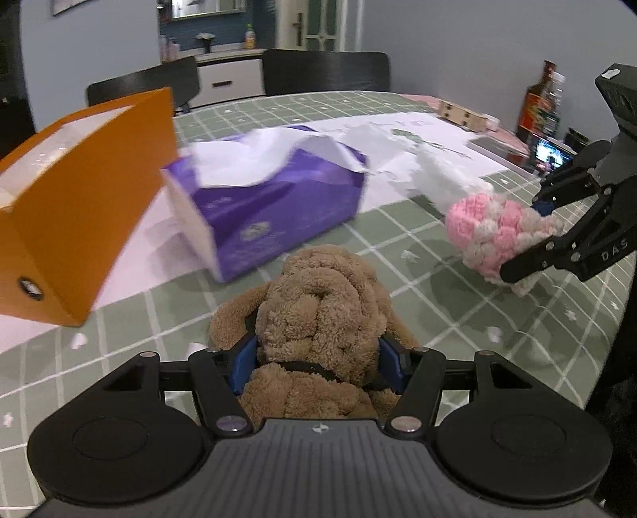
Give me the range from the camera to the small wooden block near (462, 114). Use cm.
57.1 cm
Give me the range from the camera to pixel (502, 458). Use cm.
4.2 cm
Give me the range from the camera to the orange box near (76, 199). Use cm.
16.7 cm
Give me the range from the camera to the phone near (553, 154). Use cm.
41.6 cm
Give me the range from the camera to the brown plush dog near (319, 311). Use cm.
13.0 cm
